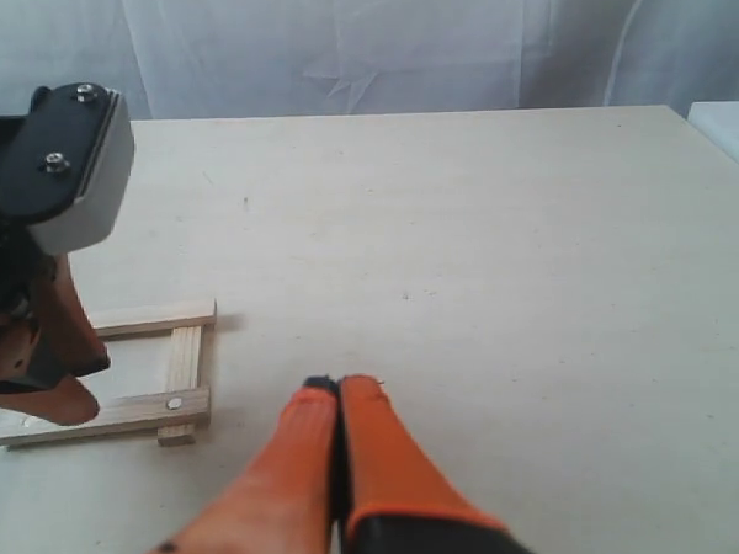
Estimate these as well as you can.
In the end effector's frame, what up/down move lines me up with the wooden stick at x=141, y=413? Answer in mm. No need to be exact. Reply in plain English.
It's 118 mm down in the gripper's frame.
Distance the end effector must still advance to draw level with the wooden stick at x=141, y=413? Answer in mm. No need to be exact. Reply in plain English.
The wooden stick at x=141, y=413: 176 mm.
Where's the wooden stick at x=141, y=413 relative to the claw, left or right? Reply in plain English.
Left, that's it.
